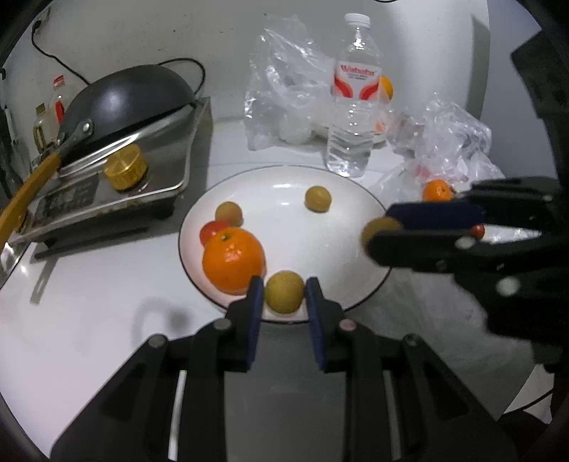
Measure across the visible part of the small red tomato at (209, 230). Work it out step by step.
Actual span ≈ 2.5 cm
Opposite edges: (199, 239), (223, 220)
Span in the image = √((223 - 199)² + (239 - 220)²) = 31 px
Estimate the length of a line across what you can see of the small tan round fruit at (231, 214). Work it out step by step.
Actual span ≈ 2.5 cm
Opposite edges: (216, 208), (242, 218)
Span in the image = √((242 - 216)² + (218 - 208)²) = 28 px
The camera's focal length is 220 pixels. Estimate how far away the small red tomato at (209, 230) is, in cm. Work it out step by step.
Depth = focal length · actual span / span in the image = 220 · 2.5 / 31 = 17.7 cm
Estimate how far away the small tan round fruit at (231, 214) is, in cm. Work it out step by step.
Depth = focal length · actual span / span in the image = 220 · 2.5 / 28 = 19.6 cm
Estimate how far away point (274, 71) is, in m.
0.27
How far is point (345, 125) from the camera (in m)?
0.24
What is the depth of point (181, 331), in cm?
13.3
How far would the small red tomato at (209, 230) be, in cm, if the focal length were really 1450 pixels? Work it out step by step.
Depth = focal length · actual span / span in the image = 1450 · 2.5 / 31 = 116.9 cm
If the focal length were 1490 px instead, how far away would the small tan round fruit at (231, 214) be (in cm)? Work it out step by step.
Depth = focal length · actual span / span in the image = 1490 · 2.5 / 28 = 133.0 cm
